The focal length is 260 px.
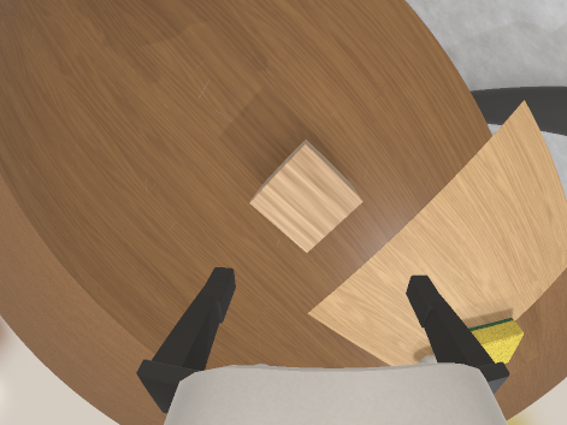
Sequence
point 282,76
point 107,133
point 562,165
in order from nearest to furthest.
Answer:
1. point 282,76
2. point 107,133
3. point 562,165

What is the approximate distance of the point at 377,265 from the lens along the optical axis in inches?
10.38

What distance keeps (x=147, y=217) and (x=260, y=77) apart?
7.32 inches

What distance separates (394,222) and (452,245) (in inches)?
3.12

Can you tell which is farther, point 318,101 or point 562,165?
point 562,165

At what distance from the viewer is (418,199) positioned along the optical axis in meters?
0.237

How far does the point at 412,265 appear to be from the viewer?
260 millimetres

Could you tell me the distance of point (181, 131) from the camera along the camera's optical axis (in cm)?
23.6

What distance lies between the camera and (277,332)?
30.7 centimetres

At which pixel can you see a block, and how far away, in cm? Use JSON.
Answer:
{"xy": [306, 196], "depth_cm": 18.6}

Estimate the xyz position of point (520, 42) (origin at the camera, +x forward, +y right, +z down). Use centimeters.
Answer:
(28.7, 43.9, -35.4)

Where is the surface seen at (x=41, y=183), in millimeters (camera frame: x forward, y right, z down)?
(267, -348, -53)

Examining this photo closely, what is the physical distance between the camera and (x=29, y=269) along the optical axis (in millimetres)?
1596

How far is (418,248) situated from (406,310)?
8.6cm

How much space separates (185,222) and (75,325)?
100.47 inches

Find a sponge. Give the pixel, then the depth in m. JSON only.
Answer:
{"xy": [498, 338], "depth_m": 0.247}

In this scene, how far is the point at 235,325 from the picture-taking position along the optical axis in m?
0.309

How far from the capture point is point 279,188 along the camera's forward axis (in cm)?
18.6

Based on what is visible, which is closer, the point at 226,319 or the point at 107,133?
the point at 107,133
